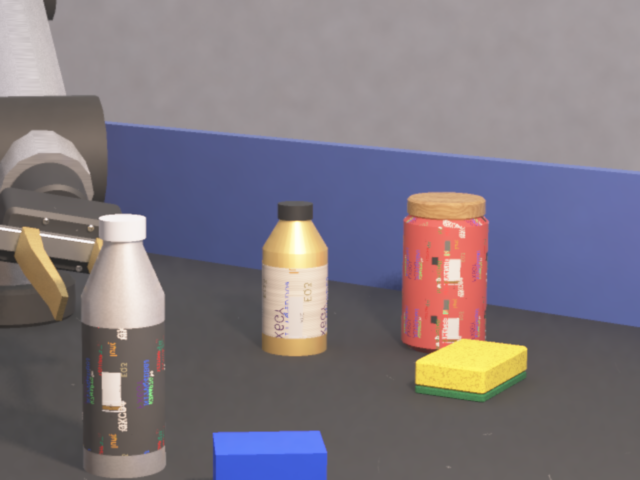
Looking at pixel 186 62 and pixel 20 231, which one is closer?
pixel 20 231

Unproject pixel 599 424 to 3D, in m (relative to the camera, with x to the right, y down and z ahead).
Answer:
(0.205, 0.135, 1.273)

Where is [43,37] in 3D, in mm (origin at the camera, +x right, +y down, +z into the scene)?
(-237, -174, 1491)

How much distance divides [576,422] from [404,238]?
277mm

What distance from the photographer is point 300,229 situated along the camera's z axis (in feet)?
4.816

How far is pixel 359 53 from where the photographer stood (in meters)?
4.396

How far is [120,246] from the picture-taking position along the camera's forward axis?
112.3 centimetres

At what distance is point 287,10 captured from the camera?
444.0cm

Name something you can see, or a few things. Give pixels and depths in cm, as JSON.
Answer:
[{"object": "jar", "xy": [444, 270], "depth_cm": 146.6}]

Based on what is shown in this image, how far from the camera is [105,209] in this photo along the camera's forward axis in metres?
1.303

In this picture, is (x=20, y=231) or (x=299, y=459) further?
(x=20, y=231)

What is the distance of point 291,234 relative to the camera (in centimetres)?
146.6

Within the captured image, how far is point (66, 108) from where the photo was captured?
4.534ft

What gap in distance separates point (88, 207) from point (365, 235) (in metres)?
0.523

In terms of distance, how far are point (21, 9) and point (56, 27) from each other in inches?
126.23

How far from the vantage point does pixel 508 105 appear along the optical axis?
4291 millimetres

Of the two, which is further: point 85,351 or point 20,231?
point 20,231

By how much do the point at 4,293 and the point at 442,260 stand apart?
15.70 inches
